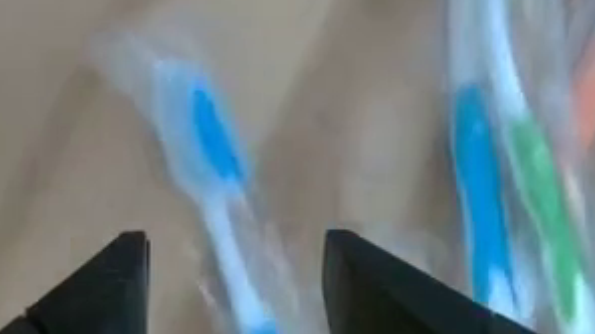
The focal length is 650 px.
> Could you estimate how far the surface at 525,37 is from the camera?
0.191 m
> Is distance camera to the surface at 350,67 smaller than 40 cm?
yes
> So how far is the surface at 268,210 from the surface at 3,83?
0.069 m
